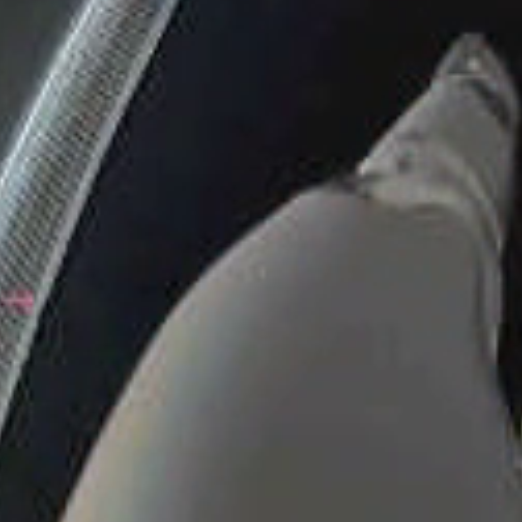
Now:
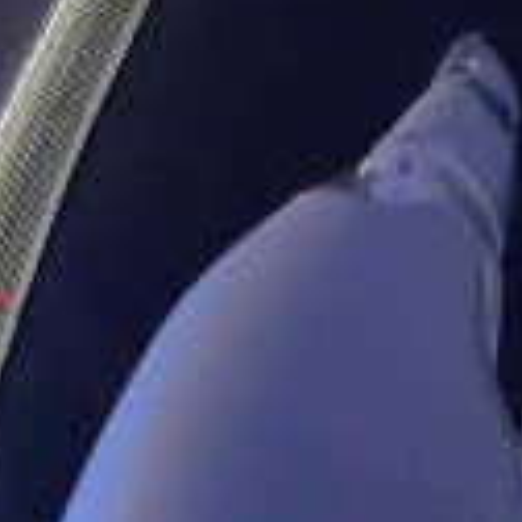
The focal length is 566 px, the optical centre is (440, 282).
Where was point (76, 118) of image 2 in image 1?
[99, 123]
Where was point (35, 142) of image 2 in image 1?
[58, 146]
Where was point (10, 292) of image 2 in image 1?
[30, 294]
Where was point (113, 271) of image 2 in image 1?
[136, 278]
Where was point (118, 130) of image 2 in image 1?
[141, 137]
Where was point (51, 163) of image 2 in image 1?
[74, 167]
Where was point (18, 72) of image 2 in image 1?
[42, 76]
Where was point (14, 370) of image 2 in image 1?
[34, 372]
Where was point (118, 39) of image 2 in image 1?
[141, 45]
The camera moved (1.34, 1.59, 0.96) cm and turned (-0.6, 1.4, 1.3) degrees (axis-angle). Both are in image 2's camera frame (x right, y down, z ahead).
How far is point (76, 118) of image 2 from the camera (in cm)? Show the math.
Same point in image 1: (99, 123)
Lens distortion: too large to triangulate
Depth by eye ≈ 132.3 cm
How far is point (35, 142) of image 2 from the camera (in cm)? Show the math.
Same point in image 1: (58, 146)
Lens distortion: too large to triangulate
Depth by eye ≈ 123.4 cm
